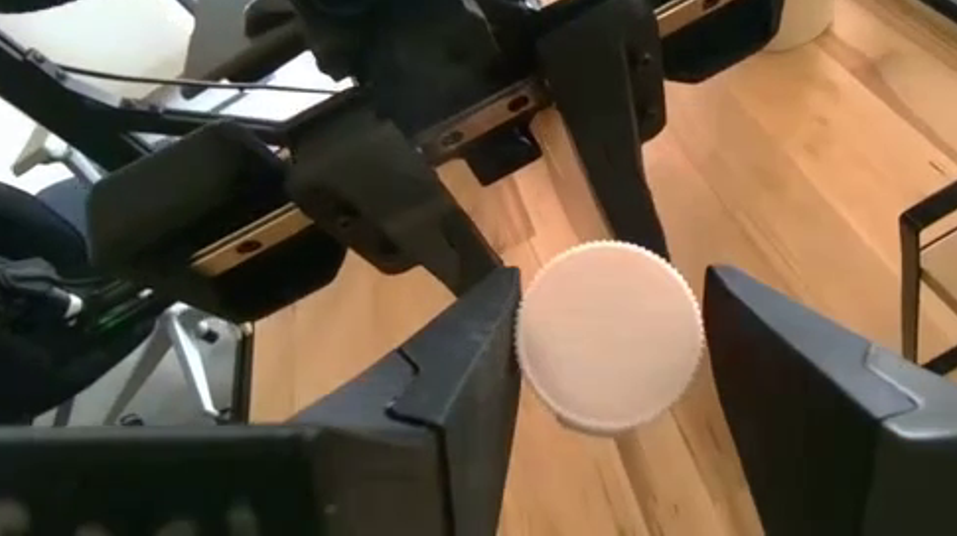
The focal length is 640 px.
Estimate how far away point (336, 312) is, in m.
0.626
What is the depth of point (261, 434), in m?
0.035
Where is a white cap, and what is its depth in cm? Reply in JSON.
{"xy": [610, 330], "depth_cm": 9.4}
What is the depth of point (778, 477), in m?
0.080
